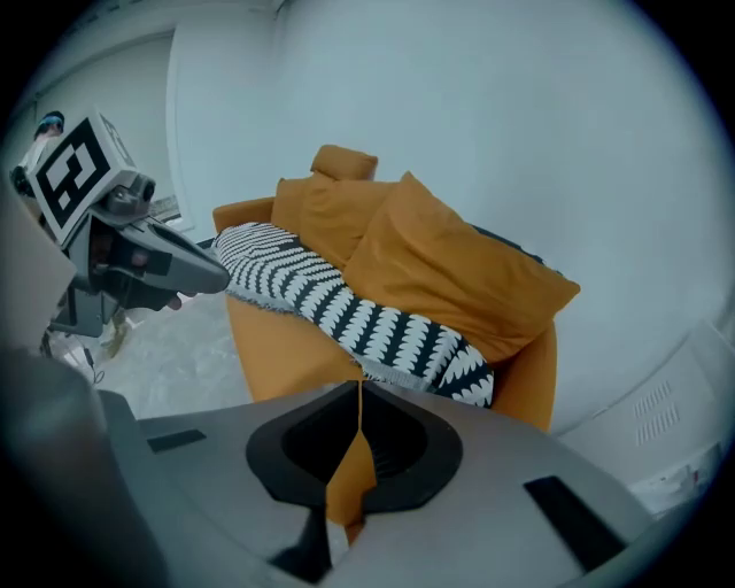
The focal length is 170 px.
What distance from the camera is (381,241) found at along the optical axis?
1.383 ft

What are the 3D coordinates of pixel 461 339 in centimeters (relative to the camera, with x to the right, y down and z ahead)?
(17.2, 8.6, 29.1)

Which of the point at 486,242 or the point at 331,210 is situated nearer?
the point at 486,242

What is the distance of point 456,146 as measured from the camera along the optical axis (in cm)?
38.3

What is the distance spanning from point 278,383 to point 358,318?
0.751 ft

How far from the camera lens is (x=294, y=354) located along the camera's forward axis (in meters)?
0.382

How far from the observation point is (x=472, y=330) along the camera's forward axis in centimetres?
31.6

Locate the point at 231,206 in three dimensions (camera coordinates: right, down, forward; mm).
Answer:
(-875, -558, 887)

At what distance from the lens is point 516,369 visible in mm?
255

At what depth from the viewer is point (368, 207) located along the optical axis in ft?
1.664

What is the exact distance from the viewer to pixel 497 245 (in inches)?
12.12

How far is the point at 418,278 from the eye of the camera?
1.201 feet

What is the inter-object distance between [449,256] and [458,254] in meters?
0.020

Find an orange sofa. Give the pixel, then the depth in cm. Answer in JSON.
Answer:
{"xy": [287, 343], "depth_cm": 40.0}

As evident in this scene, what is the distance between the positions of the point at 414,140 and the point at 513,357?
688mm

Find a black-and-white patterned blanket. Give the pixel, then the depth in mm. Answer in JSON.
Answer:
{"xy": [356, 317], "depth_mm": 403}

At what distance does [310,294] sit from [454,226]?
380mm

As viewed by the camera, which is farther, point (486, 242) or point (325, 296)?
point (325, 296)

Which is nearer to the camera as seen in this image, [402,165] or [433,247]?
[433,247]
